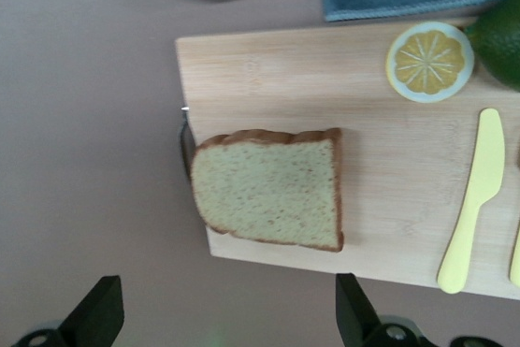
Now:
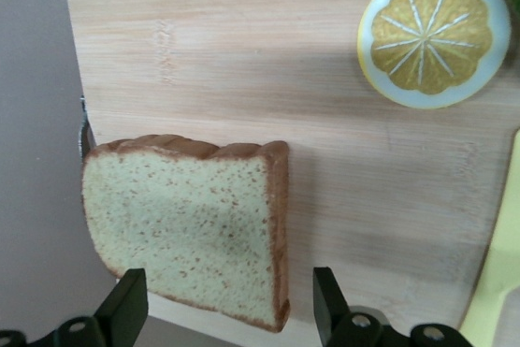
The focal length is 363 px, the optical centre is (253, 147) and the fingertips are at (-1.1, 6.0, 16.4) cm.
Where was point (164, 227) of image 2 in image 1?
[257, 192]
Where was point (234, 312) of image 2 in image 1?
[308, 243]
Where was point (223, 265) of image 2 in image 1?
[300, 212]
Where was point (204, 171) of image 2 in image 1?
[288, 151]
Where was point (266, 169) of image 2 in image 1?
[331, 146]
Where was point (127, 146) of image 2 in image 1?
[230, 140]
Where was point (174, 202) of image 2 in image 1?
[265, 174]
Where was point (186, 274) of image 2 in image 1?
[273, 222]
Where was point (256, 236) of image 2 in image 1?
[325, 189]
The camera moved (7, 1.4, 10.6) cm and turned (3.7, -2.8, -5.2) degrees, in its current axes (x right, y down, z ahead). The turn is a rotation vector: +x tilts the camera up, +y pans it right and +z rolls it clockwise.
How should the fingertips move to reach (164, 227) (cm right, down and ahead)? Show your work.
In image 1: (257, 192)
Lens distortion: small
Corrected for the turn = (257, 192) rotated by (-3.7, 2.8, 5.2) degrees = (270, 217)
Parallax in x = 270 - 164 = 106 px
Pixels from centre = 270 - 253 = 17 px
Depth = (focal length * move right - pixels from centre * move ahead) / parallax = (363 * 7 - 17 * 10.6) / 106 = (2541 - 180.2) / 106 = 2360.8 / 106 = 22.3 cm
Right of the camera = (x - centre x) * depth / focal length = (164 - 253) * 22.3 / 363 = -5.5 cm
Down from the camera = (y - centre y) * depth / focal length = (227 - 147) * 22.3 / 363 = 4.9 cm
From the fingertips = (right, down, depth) - fingertips = (-5.5, 4.9, 22.3) - (-1.1, 6.0, 16.4) = (-4.4, -1.1, 5.9) cm
Would closing now pinch that exact spot? no
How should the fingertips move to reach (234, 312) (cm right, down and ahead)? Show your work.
In image 1: (308, 243)
Lens distortion: small
Corrected for the turn = (308, 243) rotated by (-3.7, 2.8, 5.2) degrees = (317, 275)
Parallax in x = 317 - 234 = 83 px
Pixels from centre = 317 - 253 = 64 px
Depth = (focal length * move right - pixels from centre * move ahead) / parallax = (363 * 7 - 64 * 10.6) / 83 = (2541 - 678.4) / 83 = 1862.6 / 83 = 22.4 cm
Right of the camera = (x - centre x) * depth / focal length = (234 - 253) * 22.4 / 363 = -1.2 cm
Down from the camera = (y - centre y) * depth / focal length = (312 - 147) * 22.4 / 363 = 10.2 cm
From the fingertips = (right, down, depth) - fingertips = (-1.2, 10.2, 22.4) - (-1.1, 6.0, 16.4) = (-0.1, 4.2, 6.0) cm
Would closing now pinch that exact spot? no
